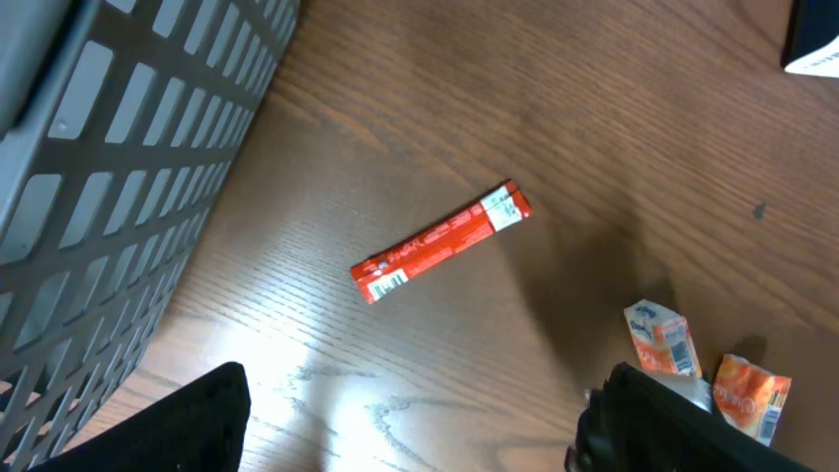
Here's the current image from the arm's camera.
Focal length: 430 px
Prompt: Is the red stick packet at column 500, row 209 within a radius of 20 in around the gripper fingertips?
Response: Yes

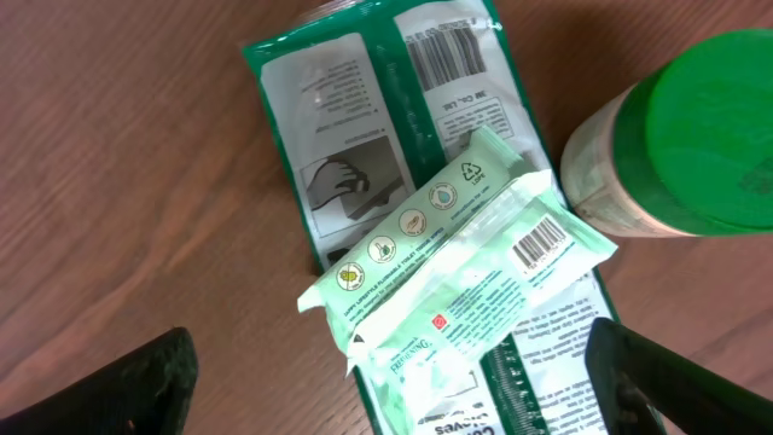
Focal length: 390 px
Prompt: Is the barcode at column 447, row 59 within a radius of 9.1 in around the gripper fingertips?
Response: Yes

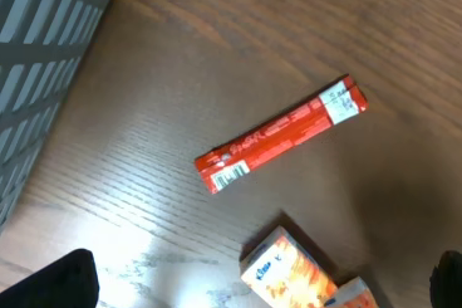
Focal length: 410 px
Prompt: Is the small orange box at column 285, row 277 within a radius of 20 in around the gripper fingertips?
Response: Yes

